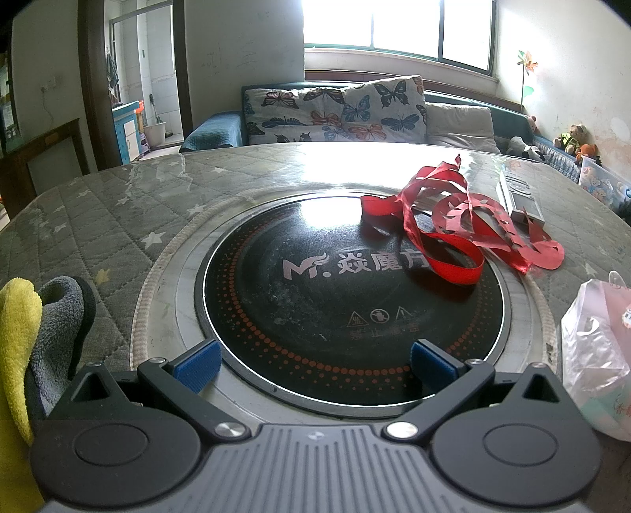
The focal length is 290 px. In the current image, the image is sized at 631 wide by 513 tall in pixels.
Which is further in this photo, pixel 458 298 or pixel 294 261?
pixel 294 261

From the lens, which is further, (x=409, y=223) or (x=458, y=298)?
(x=409, y=223)

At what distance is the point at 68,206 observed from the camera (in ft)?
1.024

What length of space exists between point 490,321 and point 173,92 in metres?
4.220

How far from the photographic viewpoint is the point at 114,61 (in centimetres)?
212.6

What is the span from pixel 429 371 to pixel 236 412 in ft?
0.286

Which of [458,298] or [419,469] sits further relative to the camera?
[458,298]

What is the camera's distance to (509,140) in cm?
168.2

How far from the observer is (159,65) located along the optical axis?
2.814 meters

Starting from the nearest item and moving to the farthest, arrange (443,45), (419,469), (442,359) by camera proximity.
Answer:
(419,469)
(442,359)
(443,45)

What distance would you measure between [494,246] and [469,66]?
3.033 metres

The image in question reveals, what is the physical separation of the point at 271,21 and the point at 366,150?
1.619m

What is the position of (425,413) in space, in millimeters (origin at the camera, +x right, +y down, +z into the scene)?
(26, 33, 61)

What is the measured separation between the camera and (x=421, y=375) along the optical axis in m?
0.123

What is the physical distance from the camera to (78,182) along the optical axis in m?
0.399

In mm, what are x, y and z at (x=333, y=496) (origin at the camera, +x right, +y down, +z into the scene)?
(3, 37, 38)

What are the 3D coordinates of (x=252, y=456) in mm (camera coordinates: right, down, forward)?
(-12, 35, 48)

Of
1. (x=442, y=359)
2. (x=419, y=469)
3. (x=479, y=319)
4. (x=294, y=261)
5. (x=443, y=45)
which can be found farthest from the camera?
(x=443, y=45)

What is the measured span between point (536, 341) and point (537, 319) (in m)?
0.021

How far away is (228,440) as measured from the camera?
53mm

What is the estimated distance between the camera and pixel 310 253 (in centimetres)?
21.8

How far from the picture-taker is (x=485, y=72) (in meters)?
2.065

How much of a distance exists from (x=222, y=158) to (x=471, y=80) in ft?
9.469
